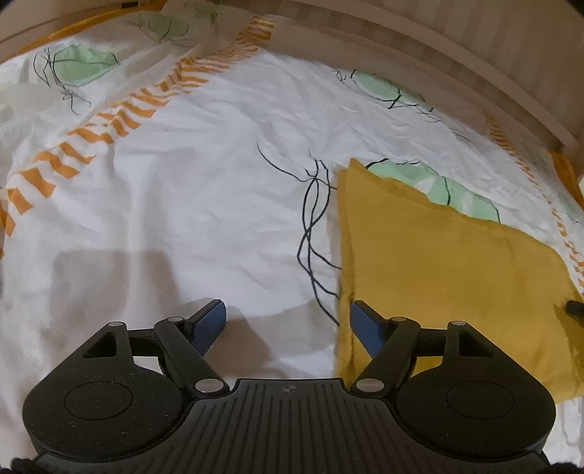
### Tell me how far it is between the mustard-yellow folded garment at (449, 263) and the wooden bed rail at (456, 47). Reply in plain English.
roughly 90.0cm

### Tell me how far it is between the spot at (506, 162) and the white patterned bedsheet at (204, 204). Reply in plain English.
roughly 63.7cm

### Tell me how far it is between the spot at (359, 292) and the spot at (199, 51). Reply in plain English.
roughly 55.6cm

